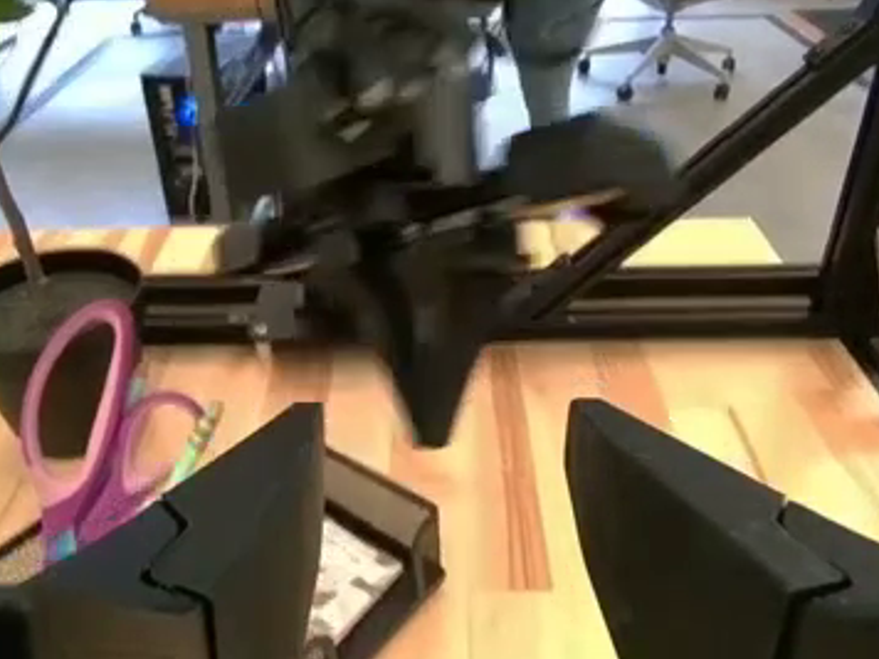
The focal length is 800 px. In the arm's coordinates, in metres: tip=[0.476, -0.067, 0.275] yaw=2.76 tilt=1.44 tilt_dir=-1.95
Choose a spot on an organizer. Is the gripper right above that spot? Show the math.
Organizer: pixel (374, 554)
Going straight down, the gripper lands: below the image
Error right in the image ≈ -0.022 m
Error up in the image ≈ 0.218 m
Image right, in the arm's axes = (cos(yaw), sin(yaw)) = (cos(2.76), sin(2.76)) = (-0.928, 0.372)
Image up, in the arm's axes = (-sin(yaw), cos(yaw)) = (-0.372, -0.928)
Move = error right × image right + error up × image up = -0.022 × (-0.928, 0.372) + 0.218 × (-0.372, -0.928) = (-0.061, -0.210) m
Goal = tip + move = (0.476, -0.067) + (-0.061, -0.210) = (0.415, -0.277) m
Length of the move = √((-0.061)² + (-0.210)²) = 0.219 m
Lined up (within 0.02 m)? 0.219 ≥ 0.02, so no
